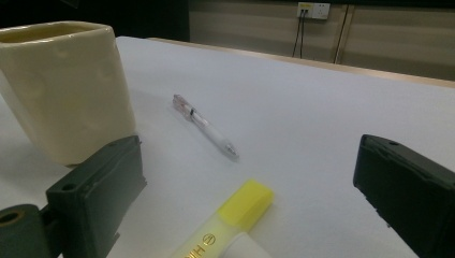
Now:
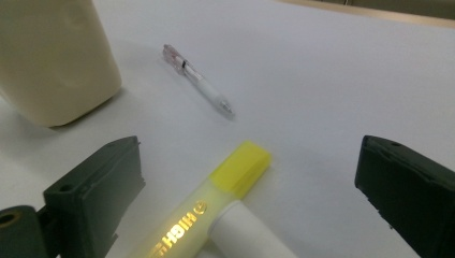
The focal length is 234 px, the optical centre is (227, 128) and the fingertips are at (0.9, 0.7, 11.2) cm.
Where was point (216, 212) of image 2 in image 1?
[223, 243]
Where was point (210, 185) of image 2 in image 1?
[218, 219]
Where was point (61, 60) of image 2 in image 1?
[88, 105]
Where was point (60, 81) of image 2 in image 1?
[85, 123]
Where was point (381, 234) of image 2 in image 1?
out of view
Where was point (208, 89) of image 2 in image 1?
[214, 133]
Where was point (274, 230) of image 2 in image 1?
out of view
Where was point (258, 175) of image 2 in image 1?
[262, 211]
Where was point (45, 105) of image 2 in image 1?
[67, 144]
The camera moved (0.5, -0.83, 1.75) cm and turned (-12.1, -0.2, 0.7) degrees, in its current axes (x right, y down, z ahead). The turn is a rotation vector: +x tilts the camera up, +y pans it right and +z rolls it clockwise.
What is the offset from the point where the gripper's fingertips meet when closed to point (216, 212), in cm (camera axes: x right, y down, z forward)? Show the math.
Match in image 1: (223, 243)
Lens distortion: small
Without the rotation = (223, 243) rotated by (12.1, 0.2, -0.7) degrees = (225, 187)
Disparity in y = 187 − 212 = -25 px
Pixels from centre = 187 − 128 = 59 px
Depth = (focal length × move down − pixels from centre × move ahead) / disparity = (234 × (-0.83) − 59 × 1.75) / (-25) = (-194.22 − 103.25) / (-25) = -297.47 / (-25) = 11.9 cm
Right of the camera = (x − centre x) × depth / focal length = (216 − 227) × 11.9 / 234 = -0.6 cm
Down from the camera = (y − centre y) × depth / focal length = (212 − 128) × 11.9 / 234 = 4.3 cm
Offset = (right, down, depth) − fingertips = (-0.6, 4.3, 11.9) − (0.9, 0.7, 11.2) = (-1.5, 3.6, 0.7) cm
Between the fingers? no
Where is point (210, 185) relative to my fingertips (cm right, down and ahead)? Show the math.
Match in image 1: (218, 219)
Lens distortion: small
Without the rotation = (218, 219) rotated by (12.1, 0.2, -0.7) degrees = (220, 166)
Disparity in y = 166 − 185 = -19 px
Pixels from centre = 166 − 128 = 38 px
Depth = (focal length × move down − pixels from centre × move ahead) / disparity = (234 × (-0.83) − 38 × 1.75) / (-19) = (-194.22 − 66.5) / (-19) = -260.72 / (-19) = 13.7 cm
Right of the camera = (x − centre x) × depth / focal length = (210 − 227) × 13.7 / 234 = -1.0 cm
Down from the camera = (y − centre y) × depth / focal length = (185 − 128) × 13.7 / 234 = 3.3 cm
Offset = (right, down, depth) − fingertips = (-1.0, 3.3, 13.7) − (0.9, 0.7, 11.2) = (-1.9, 2.6, 2.5) cm
Between the fingers? no
